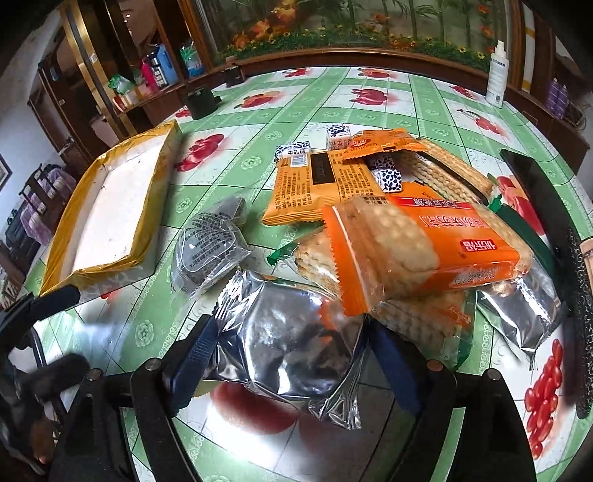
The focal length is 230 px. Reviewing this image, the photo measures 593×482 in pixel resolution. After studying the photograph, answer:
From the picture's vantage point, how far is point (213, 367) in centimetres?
9.7

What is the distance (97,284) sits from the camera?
0.153m

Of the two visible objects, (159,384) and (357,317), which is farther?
(357,317)

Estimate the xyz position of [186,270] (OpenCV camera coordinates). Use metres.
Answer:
(-0.064, 0.016, 0.122)

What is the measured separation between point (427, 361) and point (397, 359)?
1.2 cm

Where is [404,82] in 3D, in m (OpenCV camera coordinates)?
(0.229, -0.342, 0.361)

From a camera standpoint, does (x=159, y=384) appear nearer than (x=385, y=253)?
Yes

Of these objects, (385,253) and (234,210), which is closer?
(385,253)

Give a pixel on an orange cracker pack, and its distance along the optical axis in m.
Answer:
(426, 247), 0.095 m

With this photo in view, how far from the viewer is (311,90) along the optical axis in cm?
36.3

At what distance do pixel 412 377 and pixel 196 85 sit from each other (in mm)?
1669

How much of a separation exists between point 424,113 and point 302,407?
14.77 inches

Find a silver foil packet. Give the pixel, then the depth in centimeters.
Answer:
(292, 345), 9.2 centimeters

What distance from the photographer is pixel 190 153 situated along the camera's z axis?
0.290 metres

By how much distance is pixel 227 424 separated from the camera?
9.6 cm

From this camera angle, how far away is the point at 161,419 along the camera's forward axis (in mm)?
40

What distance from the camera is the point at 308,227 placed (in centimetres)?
17.0

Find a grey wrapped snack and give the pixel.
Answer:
(207, 252)

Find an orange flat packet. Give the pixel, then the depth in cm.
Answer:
(318, 184), 15.2 cm

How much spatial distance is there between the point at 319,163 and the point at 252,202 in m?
0.068

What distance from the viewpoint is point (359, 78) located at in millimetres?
393
